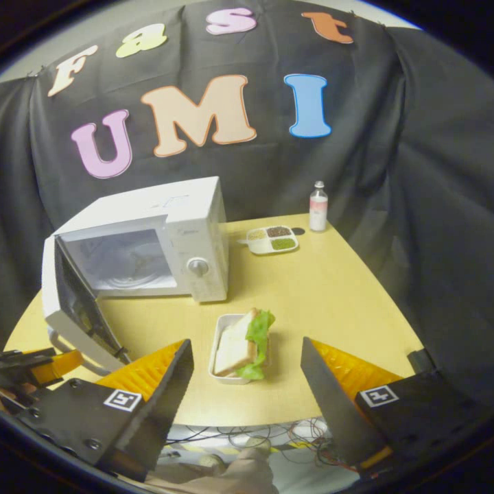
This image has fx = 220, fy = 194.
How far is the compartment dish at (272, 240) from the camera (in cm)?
73.3
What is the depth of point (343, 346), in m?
0.365
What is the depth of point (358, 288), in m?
0.491
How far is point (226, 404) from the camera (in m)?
0.293
